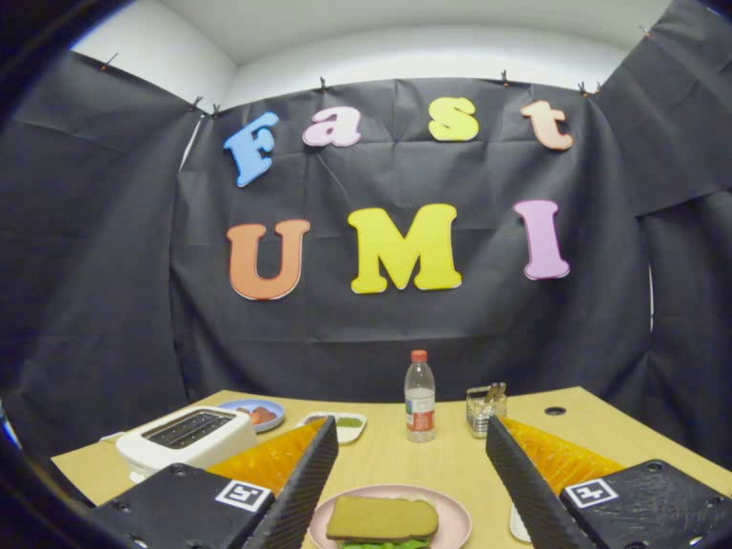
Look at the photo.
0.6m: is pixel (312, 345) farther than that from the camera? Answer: Yes
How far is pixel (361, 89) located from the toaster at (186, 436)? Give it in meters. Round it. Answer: 1.40
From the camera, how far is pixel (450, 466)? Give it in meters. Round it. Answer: 0.43
